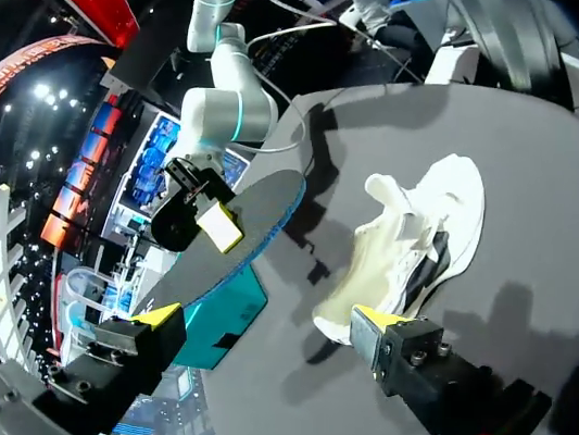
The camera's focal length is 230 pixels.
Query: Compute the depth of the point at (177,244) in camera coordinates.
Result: about 26 cm
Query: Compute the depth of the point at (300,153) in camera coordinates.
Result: about 68 cm
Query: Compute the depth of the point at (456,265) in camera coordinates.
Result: about 22 cm
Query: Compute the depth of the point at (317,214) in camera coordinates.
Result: about 50 cm
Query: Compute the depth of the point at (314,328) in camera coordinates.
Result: about 36 cm
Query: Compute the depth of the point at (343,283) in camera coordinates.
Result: about 26 cm
